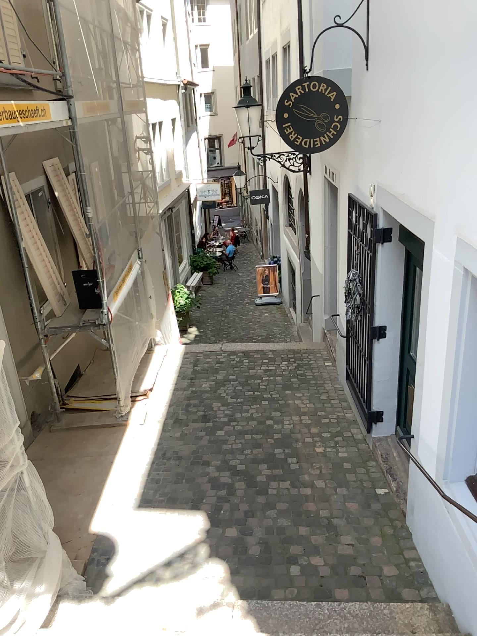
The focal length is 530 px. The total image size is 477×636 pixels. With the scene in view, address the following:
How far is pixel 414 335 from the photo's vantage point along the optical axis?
4.44m

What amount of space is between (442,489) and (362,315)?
6.84 feet

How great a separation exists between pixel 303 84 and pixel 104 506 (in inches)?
150

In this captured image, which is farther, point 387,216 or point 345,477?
point 345,477

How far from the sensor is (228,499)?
4320mm

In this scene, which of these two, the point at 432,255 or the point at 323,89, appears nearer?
the point at 432,255

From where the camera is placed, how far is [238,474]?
467 cm

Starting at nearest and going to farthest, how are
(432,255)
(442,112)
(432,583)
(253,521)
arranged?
(442,112), (432,255), (432,583), (253,521)

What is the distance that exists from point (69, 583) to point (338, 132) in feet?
12.9

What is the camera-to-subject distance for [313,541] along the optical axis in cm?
375

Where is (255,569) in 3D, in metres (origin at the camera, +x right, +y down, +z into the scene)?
(0.11, 1.67, 3.48)

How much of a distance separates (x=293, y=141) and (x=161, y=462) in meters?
3.13

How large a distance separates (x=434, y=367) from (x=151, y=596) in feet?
7.17

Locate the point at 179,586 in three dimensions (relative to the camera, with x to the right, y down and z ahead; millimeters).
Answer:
(-381, 1701, 3322)

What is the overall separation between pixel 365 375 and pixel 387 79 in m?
2.59

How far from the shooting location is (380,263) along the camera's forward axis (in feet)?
14.6

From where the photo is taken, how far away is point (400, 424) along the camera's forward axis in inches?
188

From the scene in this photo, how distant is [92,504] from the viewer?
429cm

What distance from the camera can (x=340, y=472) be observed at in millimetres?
4629

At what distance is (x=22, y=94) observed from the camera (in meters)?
3.68

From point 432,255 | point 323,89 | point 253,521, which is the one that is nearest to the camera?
point 432,255

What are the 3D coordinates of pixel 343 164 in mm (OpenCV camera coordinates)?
(979, -1440, 4996)

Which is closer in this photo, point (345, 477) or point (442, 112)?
point (442, 112)
